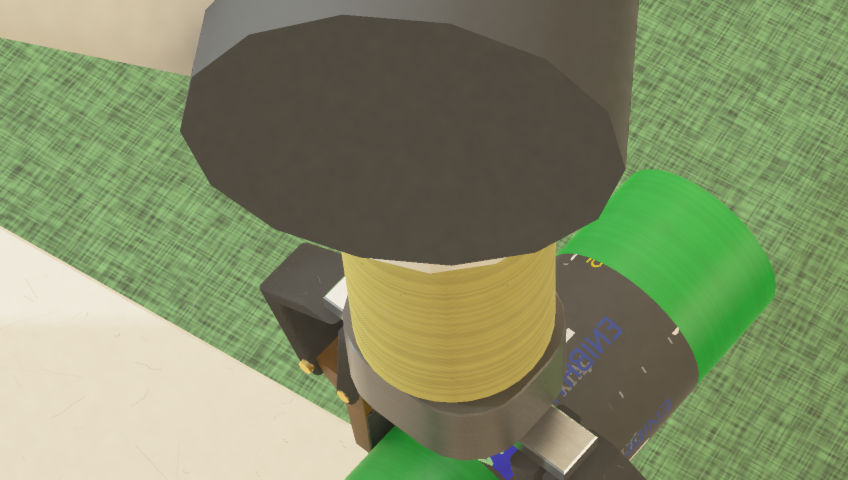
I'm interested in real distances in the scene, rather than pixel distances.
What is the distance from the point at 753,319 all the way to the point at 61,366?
0.927 ft

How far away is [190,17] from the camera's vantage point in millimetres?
447

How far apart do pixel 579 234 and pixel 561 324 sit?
124mm

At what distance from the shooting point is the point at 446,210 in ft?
1.535

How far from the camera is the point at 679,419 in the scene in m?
1.788

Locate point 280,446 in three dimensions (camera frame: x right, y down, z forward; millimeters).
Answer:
(-53, 76, 853)

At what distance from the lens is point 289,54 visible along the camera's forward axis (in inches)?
16.82

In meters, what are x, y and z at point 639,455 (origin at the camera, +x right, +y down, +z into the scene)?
(0.166, 0.166, 1.773)

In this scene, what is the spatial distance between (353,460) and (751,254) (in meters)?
0.204

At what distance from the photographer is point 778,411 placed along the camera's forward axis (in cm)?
179.2

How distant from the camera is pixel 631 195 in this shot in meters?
0.719

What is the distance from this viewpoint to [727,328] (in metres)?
0.710

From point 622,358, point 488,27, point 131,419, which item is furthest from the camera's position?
point 131,419

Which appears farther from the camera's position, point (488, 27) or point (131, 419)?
point (131, 419)

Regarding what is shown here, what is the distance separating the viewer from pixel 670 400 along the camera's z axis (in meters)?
0.701

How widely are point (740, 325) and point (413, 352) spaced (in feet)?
0.591

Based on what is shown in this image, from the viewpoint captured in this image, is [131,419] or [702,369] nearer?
[702,369]

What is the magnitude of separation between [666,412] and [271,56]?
306 millimetres

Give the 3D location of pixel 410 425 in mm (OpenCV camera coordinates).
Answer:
(-4, 49, 607)

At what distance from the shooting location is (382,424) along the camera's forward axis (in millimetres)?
693

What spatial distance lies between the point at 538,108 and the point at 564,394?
0.256 metres

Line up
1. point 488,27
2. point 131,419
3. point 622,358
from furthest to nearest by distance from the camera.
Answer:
point 131,419 > point 622,358 > point 488,27
